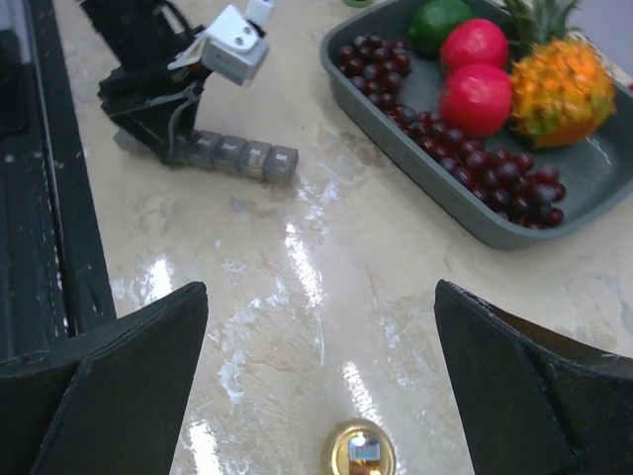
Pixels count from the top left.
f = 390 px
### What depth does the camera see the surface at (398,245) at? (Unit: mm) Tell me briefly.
Roughly 398 mm from the viewpoint.

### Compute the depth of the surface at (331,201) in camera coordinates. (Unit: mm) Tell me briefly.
Maybe 420 mm.

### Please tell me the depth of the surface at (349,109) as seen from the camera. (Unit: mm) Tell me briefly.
Looks like 456 mm.

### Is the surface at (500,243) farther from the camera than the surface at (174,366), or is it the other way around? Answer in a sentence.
The surface at (500,243) lies farther out.

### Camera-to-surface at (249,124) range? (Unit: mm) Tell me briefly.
Maybe 469 mm.

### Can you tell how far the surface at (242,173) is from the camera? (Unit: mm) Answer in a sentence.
The depth is 418 mm.

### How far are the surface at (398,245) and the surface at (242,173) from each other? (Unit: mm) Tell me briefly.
Just about 181 mm.

